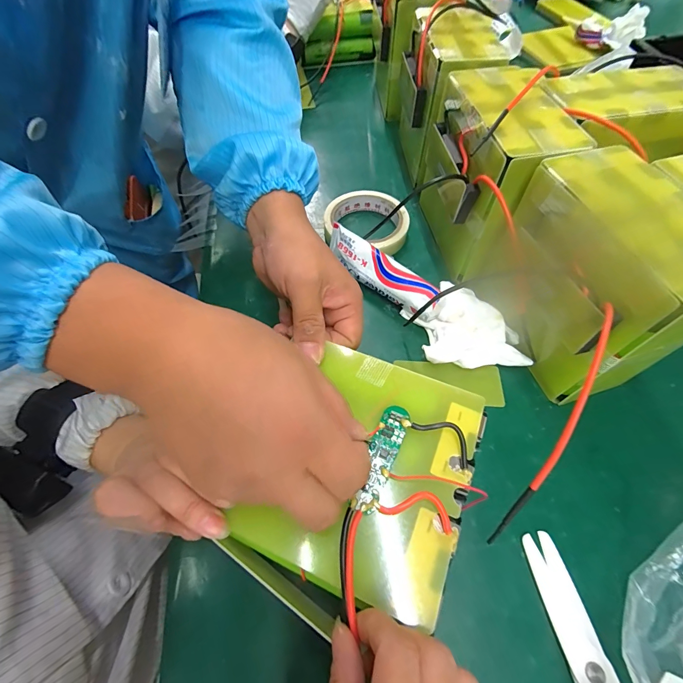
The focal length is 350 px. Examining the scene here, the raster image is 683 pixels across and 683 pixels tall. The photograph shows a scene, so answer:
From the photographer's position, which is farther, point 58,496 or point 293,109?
point 293,109

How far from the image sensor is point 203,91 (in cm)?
28.3

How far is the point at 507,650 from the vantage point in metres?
0.22

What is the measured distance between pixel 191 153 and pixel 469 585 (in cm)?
40.7

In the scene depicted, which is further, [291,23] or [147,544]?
[291,23]

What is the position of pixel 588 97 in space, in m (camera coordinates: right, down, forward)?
(0.212, -0.210, 0.298)

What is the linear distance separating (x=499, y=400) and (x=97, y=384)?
0.965ft

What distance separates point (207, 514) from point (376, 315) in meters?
0.24

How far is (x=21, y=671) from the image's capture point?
0.570ft

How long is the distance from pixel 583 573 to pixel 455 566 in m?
0.09

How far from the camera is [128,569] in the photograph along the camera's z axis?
29.2 cm

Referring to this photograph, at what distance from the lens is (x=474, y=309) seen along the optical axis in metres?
0.33

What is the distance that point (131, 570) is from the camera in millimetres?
294

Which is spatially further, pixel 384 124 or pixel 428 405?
pixel 384 124

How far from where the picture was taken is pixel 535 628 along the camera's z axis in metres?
0.22

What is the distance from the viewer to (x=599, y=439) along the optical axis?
0.945 ft

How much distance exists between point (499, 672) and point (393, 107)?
65.4 cm

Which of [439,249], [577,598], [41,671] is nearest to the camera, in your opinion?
[41,671]

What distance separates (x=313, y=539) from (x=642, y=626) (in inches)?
8.02

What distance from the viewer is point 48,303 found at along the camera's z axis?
138mm

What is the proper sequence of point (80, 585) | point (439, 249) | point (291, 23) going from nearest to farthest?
point (80, 585) → point (439, 249) → point (291, 23)

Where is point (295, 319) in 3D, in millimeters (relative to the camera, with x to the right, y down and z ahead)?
(-32, -15, 241)

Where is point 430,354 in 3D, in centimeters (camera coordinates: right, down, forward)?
(8.1, 1.2, 31.5)
